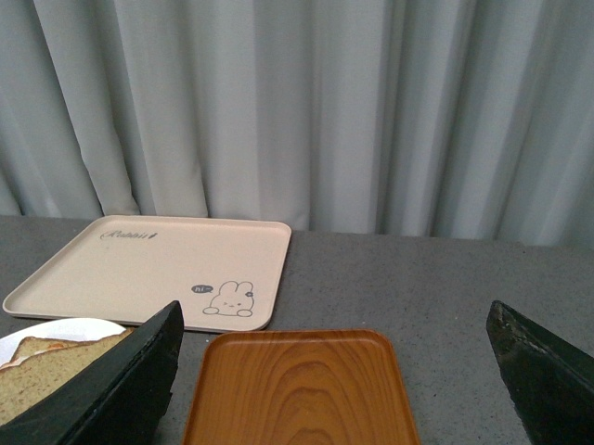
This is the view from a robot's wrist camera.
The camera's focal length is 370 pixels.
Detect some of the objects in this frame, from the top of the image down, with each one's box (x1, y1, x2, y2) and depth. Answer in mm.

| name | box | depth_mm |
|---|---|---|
| gray curtain | [0, 0, 594, 248] | 581 |
| beige cutting board | [3, 216, 291, 332] | 580 |
| white plate | [0, 318, 124, 364] | 449 |
| brown wooden tray | [183, 329, 420, 445] | 405 |
| bread slice | [0, 329, 132, 426] | 340 |
| bread slice | [10, 337, 92, 362] | 414 |

